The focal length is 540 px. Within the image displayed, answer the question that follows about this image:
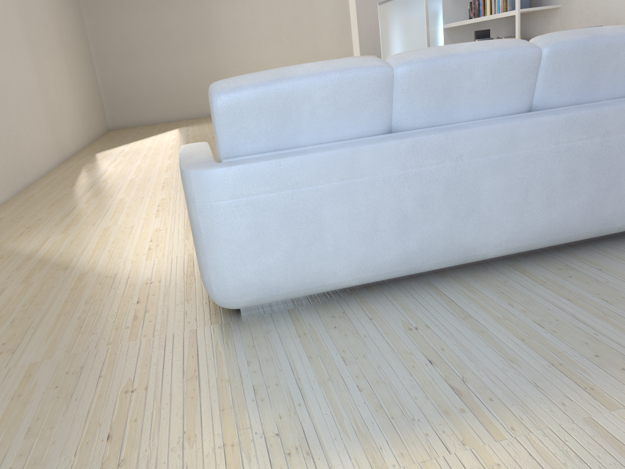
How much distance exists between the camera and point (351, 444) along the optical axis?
1.27 m

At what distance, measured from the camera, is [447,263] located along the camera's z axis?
2067 mm

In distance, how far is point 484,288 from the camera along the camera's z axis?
1981 millimetres

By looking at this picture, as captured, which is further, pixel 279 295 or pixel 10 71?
pixel 10 71

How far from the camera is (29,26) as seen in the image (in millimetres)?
6669

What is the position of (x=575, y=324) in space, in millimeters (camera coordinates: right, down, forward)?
(809, 277, 1663)

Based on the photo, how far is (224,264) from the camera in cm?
186

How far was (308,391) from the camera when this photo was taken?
149 cm

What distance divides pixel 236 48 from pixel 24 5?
5367 millimetres

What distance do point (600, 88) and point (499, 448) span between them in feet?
5.11

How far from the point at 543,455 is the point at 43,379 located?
57.9 inches

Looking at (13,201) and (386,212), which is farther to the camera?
(13,201)

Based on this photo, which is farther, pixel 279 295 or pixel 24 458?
pixel 279 295

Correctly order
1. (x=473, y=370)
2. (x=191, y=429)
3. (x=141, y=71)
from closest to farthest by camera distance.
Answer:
(x=191, y=429)
(x=473, y=370)
(x=141, y=71)

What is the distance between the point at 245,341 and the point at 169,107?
1054cm

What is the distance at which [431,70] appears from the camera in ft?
6.22

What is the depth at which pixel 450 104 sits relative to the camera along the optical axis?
199 centimetres

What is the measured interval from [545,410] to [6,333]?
75.8 inches

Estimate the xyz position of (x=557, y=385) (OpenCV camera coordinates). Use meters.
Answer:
(0.63, 0.39, 1.39)

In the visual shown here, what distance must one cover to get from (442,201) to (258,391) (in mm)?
945

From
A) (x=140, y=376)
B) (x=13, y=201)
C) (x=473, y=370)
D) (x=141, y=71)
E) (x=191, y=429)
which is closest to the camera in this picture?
(x=191, y=429)

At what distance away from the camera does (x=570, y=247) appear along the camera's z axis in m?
2.26

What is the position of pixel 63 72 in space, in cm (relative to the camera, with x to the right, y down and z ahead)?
(-371, -241, 805)
